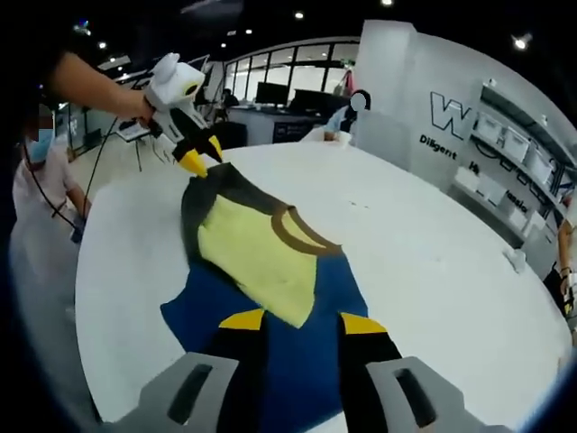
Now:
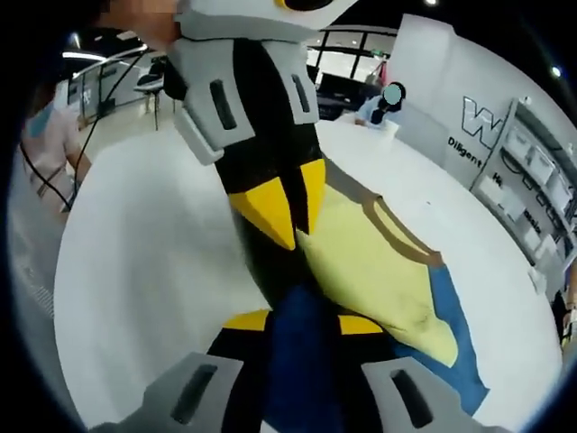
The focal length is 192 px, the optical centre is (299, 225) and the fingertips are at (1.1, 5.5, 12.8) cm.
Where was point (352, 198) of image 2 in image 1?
[264, 211]
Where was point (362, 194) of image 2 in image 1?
[276, 206]
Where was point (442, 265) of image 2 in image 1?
[340, 255]
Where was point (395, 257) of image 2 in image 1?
[284, 250]
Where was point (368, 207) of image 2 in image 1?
[276, 217]
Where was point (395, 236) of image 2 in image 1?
[293, 236]
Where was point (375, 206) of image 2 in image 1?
[284, 215]
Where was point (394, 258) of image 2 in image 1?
[283, 251]
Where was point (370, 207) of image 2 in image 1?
[278, 216]
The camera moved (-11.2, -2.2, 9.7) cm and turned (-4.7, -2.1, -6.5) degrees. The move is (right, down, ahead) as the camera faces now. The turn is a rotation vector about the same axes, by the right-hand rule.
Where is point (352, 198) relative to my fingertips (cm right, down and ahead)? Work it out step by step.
Match in image 1: (264, 211)
Lens distortion: small
With the camera's turn undone = (264, 211) rotated by (4.7, 2.1, 6.5) degrees = (274, 192)
Shift in x = 274 - 352 = -78 px
Pixels from centre = 274 - 299 = -25 px
Depth = (focal length · move right - pixels from centre · move ahead) / shift = (192 · (-11.2) - (-25) · 9.7) / (-78) = (-2150.4 - (-242.5)) / (-78) = -1907.9 / (-78) = 24.5 cm
Right of the camera ≈ 7.1 cm
Down from the camera ≈ -3.5 cm
Offset = (right, down, depth) - fingertips = (7.1, -3.5, 24.5) - (1.1, 5.5, 12.8) = (6.0, -9.0, 11.7) cm
If I closed now, would that point be between the fingertips? no
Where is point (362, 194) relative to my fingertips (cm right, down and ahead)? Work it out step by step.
Match in image 1: (276, 206)
Lens distortion: small
With the camera's turn undone = (276, 206) rotated by (4.7, 2.1, 6.5) degrees = (286, 188)
Shift in x = 286 - 362 = -76 px
Pixels from centre = 286 - 299 = -13 px
Depth = (focal length · move right - pixels from centre · move ahead) / shift = (192 · (-11.2) - (-13) · 9.7) / (-76) = (-2150.4 - (-126.1)) / (-76) = -2024.3 / (-76) = 26.6 cm
Right of the camera ≈ 9.3 cm
Down from the camera ≈ -4.6 cm
Offset = (right, down, depth) - fingertips = (9.3, -4.6, 26.6) - (1.1, 5.5, 12.8) = (8.2, -10.1, 13.8) cm
If I closed now, would that point be between the fingertips? no
